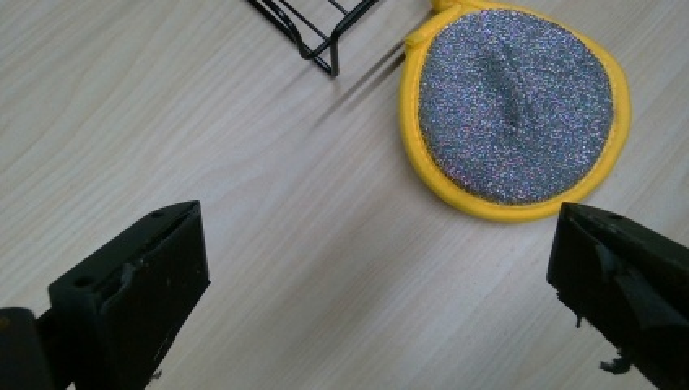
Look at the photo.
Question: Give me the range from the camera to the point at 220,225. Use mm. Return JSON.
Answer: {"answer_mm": 198}

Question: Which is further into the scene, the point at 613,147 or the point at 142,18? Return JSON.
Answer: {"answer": "point at 142,18"}

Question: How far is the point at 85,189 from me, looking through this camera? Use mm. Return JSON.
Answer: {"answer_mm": 202}

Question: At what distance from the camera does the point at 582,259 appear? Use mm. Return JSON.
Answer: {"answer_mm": 78}

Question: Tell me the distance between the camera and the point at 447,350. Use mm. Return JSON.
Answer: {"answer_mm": 185}

